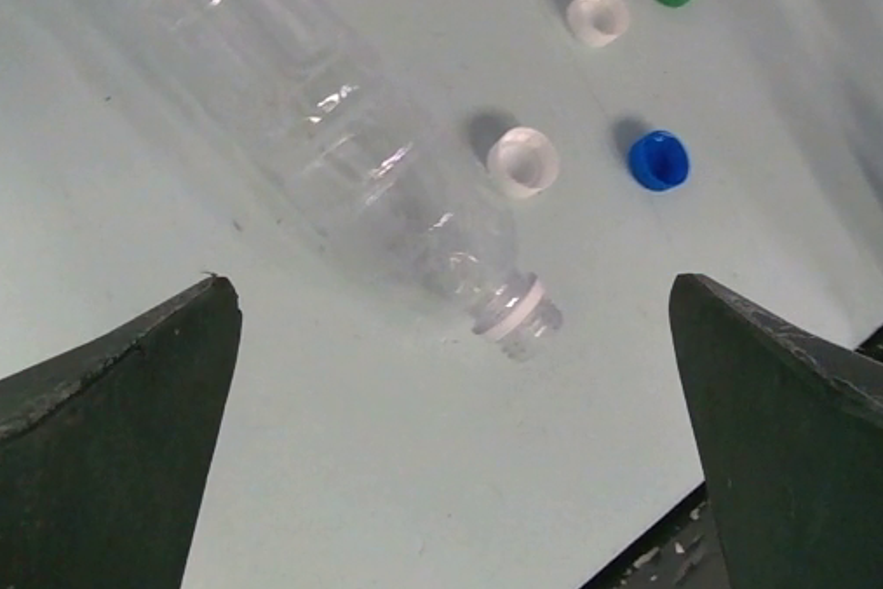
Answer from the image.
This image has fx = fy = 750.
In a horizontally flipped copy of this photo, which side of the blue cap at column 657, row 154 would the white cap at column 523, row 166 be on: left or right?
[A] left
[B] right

B

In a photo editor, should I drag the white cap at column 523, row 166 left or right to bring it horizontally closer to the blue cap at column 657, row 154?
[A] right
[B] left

A

